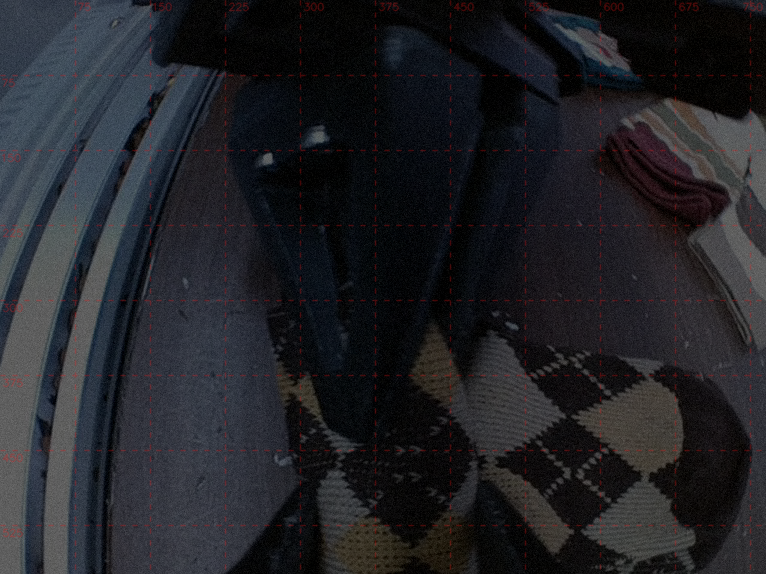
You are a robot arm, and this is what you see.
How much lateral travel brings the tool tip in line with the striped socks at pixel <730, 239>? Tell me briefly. Maybe 18.9 cm to the right.
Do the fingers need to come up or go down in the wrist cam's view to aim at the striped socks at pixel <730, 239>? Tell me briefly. Up, in the camera frame.
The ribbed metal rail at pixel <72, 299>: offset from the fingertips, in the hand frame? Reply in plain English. About 11.2 cm to the left, 3.7 cm up and 3.8 cm forward.
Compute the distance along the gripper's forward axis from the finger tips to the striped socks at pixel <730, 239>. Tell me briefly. 10.3 cm more.
